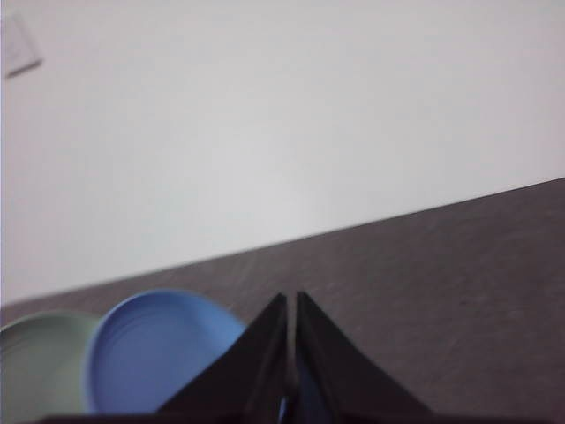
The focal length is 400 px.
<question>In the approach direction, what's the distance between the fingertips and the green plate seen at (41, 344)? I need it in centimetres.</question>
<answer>22.2 cm</answer>
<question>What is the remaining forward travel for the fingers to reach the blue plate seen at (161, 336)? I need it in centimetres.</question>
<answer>20.1 cm</answer>
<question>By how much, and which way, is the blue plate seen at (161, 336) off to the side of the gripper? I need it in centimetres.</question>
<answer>left by 11.9 cm</answer>
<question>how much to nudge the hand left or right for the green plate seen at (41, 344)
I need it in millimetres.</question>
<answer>left by 250 mm</answer>
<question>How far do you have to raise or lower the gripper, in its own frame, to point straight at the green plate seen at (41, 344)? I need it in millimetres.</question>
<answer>down by 199 mm</answer>
